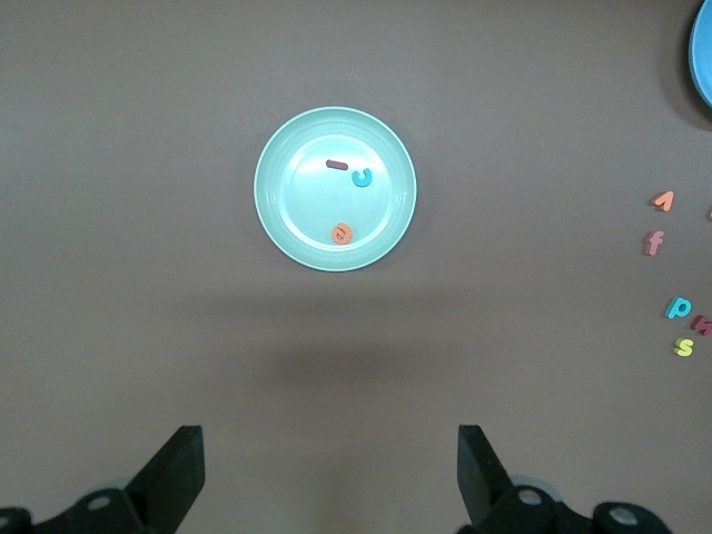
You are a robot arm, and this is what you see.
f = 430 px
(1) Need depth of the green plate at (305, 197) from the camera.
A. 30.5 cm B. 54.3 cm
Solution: B
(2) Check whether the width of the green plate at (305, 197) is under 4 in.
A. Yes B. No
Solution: B
